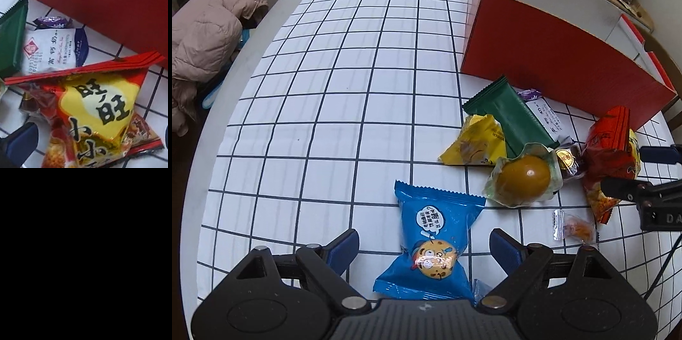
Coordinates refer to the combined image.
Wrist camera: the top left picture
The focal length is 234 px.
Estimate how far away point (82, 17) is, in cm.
24.3
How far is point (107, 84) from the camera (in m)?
0.147
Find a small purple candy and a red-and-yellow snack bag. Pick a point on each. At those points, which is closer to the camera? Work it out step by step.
Small purple candy: pixel (49, 22), depth ~ 23.0 cm
Red-and-yellow snack bag: pixel (99, 105), depth ~ 13.9 cm
Comparison: 13.9 < 23.0
Answer: red-and-yellow snack bag
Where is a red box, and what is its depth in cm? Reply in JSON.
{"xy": [158, 21], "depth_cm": 17.8}
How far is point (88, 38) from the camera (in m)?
0.246
